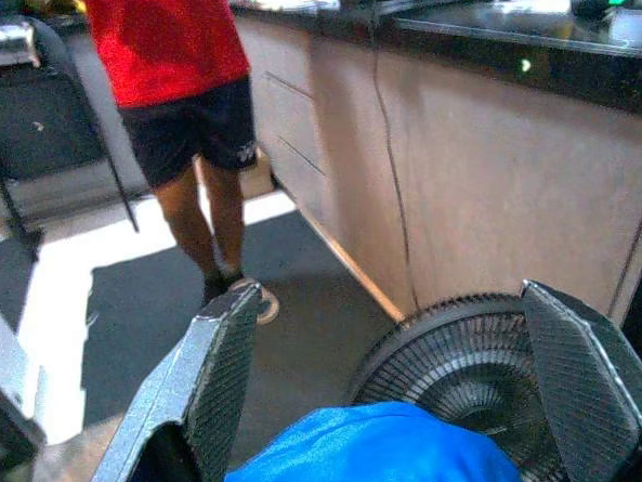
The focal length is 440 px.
What distance is the point at (x=562, y=178) from the camera at (centimetres)?
Answer: 56.4
How far is it from the point at (x=562, y=178) over to the blue garment at (x=375, y=458) (centimetres)?
Answer: 44.7
Estimate the real-world distance between the point at (x=503, y=213) and the point at (x=526, y=222). Give it in centimetres.
Answer: 4.7
how far away is the blue garment at (x=375, y=458) from the camera in this shot
Give it in centimetres.
Answer: 29.8
Tell me the distance between the point at (x=81, y=450) and the point at (x=80, y=359). Give it in centimetres.
Answer: 30.7
Judging from the image, how far is the point at (x=335, y=179) from the point at (x=357, y=95) (centimetres)?
Answer: 34.1
